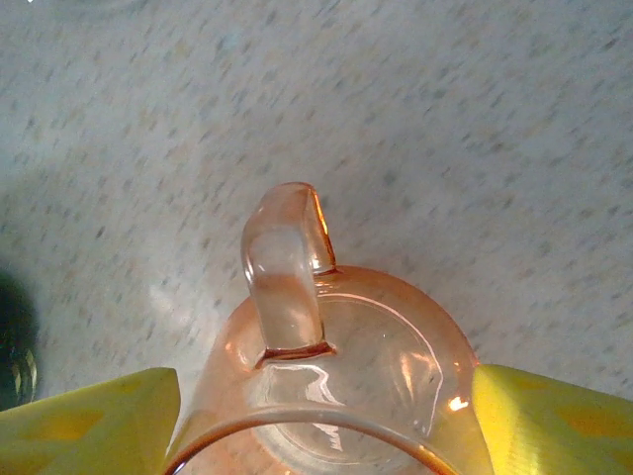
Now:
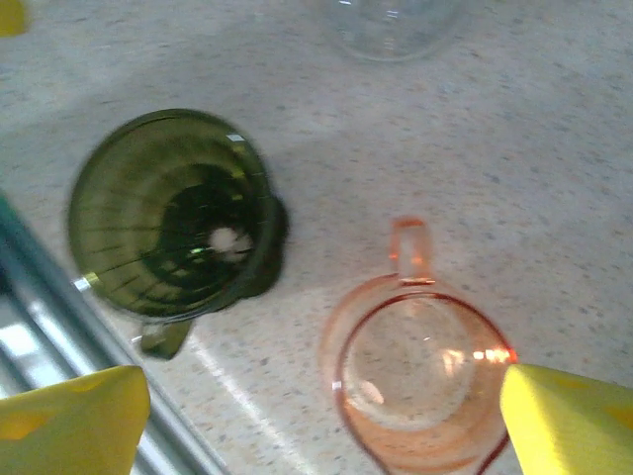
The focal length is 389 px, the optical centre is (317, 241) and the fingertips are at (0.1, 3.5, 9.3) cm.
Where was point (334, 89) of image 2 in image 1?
[48, 75]
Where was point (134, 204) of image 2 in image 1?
out of view
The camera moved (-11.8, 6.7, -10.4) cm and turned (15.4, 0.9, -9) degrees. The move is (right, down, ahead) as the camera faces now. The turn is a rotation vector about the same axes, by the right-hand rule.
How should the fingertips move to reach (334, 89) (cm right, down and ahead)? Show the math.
In image 1: (48, 75)
Lens distortion: small
Corrected for the turn = (48, 75) rotated by (-15.4, -0.9, 9) degrees = (82, 151)
Disparity in x = 82 − 334 = -252 px
Pixels from centre = 82 − 317 = -235 px
Depth = (focal length × move right − pixels from centre × move ahead) / disparity = (389 × (-11.8) − (-235) × (-10.4)) / (-252) = (-4590.2 − 2444) / (-252) = -7034.2 / (-252) = 27.9 cm
Right of the camera = (x − centre x) × depth / focal length = (334 − 317) × 27.9 / 389 = 1.2 cm
Down from the camera = (y − centre y) × depth / focal length = (89 − 241) × 27.9 / 389 = -10.9 cm
Offset = (right, down, depth) − fingertips = (1.2, -10.9, 27.9) − (0.1, 3.5, 9.3) = (1.1, -14.4, 18.6) cm
Would the fingertips close on that exact spot? no
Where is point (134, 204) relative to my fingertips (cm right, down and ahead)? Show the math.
In image 1: out of view, so can't triangulate
Depth by eye ≈ 21.8 cm
Right of the camera = (x − centre x) × depth / focal length = (134 − 317) × 21.8 / 389 = -10.3 cm
Down from the camera = (y − centre y) × depth / focal length = (204 − 241) × 21.8 / 389 = -2.1 cm
Offset = (right, down, depth) − fingertips = (-10.3, -2.1, 21.8) − (0.1, 3.5, 9.3) = (-10.4, -5.6, 12.5) cm
Would the fingertips close on that exact spot? no
